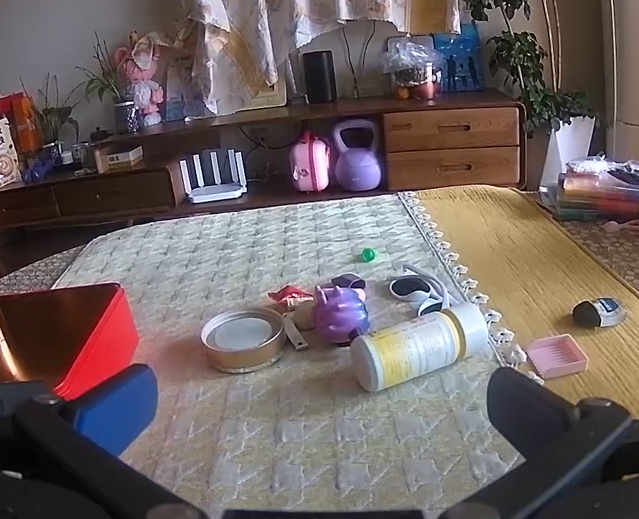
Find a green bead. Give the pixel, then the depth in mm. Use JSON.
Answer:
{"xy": [370, 253], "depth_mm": 602}

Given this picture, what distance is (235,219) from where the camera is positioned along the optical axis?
78.7 cm

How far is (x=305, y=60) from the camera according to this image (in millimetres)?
1930

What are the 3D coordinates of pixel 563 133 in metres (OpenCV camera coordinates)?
(0.886, -0.455, 1.667)

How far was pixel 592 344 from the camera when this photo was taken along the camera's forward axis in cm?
39.9

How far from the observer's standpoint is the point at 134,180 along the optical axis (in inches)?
76.44

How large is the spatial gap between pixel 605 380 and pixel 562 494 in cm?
35.5

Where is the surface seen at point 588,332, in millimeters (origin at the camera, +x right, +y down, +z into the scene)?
(244, 67, 415)

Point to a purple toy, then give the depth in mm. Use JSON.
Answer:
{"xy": [341, 311], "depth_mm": 429}

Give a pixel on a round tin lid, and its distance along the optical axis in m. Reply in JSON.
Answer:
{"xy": [245, 338], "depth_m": 0.453}

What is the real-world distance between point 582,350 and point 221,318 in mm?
332

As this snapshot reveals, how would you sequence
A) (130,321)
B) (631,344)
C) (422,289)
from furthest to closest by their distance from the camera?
(422,289) → (130,321) → (631,344)

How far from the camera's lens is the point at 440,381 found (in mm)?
391

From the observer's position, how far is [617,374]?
35.6cm

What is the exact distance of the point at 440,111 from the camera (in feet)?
5.62

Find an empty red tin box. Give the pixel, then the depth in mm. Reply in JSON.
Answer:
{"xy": [63, 331], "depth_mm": 499}

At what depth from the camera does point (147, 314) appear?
1.792ft

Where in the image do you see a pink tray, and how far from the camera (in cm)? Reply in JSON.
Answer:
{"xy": [558, 355], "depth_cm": 38.8}

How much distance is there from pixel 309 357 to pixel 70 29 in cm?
227.3

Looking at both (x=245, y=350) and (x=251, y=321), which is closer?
(x=245, y=350)

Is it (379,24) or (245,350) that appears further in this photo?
(379,24)

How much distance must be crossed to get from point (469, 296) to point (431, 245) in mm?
137
